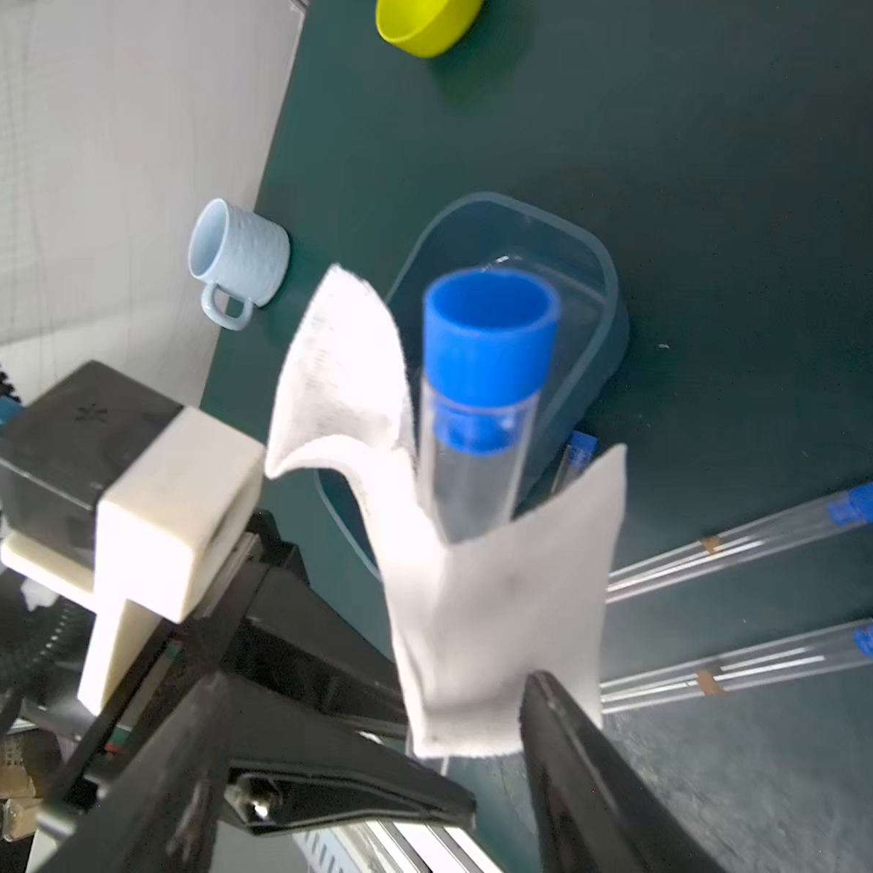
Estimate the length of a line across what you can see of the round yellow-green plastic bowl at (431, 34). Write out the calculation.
Real size ≈ 8.7 cm
Edge pixels: (377, 29), (467, 29)
Size in pixels = 467 - 377 = 90 px
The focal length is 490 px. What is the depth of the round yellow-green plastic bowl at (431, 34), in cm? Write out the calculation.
Depth = focal length * real size / size in pixels = 490 * 8.7 / 90 = 47.4 cm
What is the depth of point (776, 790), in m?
0.232
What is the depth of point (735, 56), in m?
0.299
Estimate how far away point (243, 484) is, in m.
0.103
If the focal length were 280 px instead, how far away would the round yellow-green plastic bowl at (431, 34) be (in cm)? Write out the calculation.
Depth = focal length * real size / size in pixels = 280 * 8.7 / 90 = 27.1 cm
